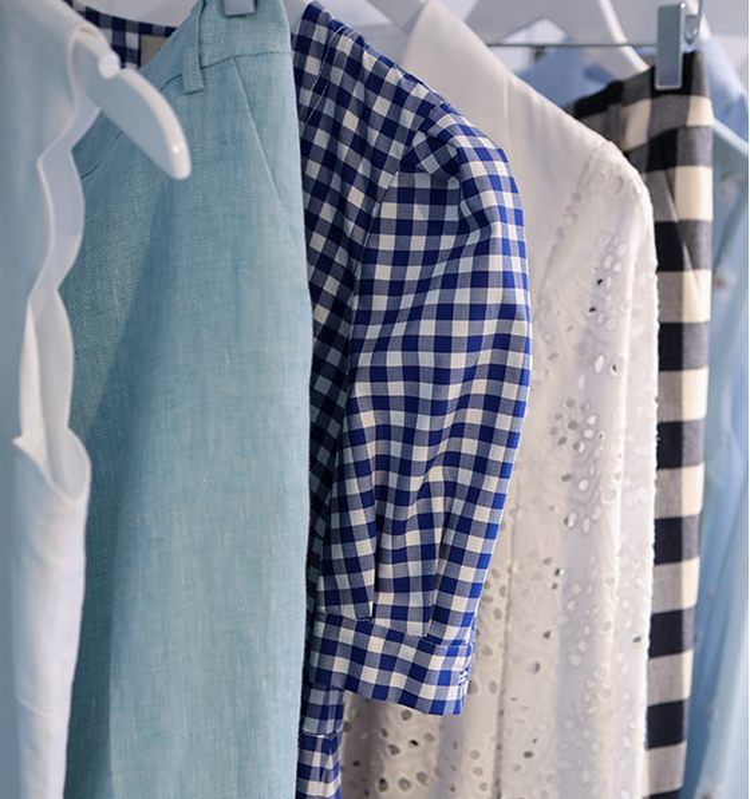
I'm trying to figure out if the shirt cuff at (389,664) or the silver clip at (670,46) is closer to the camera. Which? the shirt cuff
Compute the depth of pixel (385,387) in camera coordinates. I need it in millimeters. 721 millimeters
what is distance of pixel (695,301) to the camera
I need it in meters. 0.936 meters
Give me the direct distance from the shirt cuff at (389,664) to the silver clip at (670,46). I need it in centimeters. 55.8 centimeters
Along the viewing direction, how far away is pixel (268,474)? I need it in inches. 24.7 inches
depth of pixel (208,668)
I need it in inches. 25.0 inches
